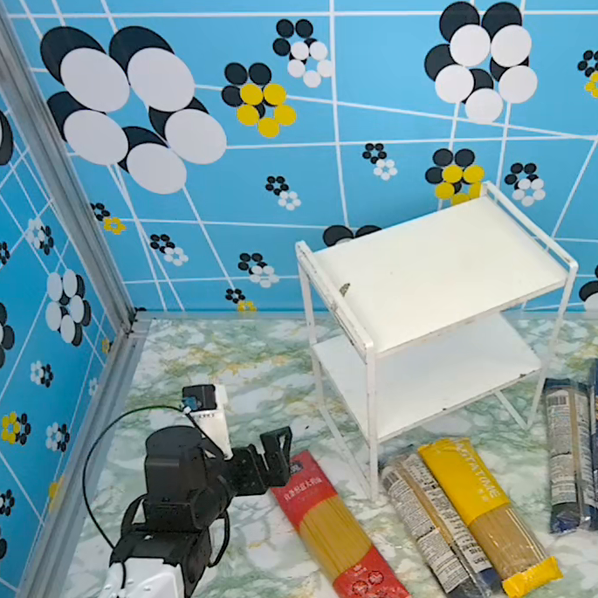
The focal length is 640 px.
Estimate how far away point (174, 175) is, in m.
1.036
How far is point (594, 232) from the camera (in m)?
1.129
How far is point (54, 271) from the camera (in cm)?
104.3
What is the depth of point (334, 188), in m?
1.060
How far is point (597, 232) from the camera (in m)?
1.131
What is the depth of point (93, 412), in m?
1.151
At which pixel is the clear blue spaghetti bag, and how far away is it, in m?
(418, 501), 0.942 m
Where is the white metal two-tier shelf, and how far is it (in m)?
(416, 318), 0.766 m
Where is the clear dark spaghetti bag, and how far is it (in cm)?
(570, 504), 93.8 cm
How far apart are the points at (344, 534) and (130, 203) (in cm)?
65.4
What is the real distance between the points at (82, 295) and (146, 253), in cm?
13.2
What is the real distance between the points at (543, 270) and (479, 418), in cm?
33.1
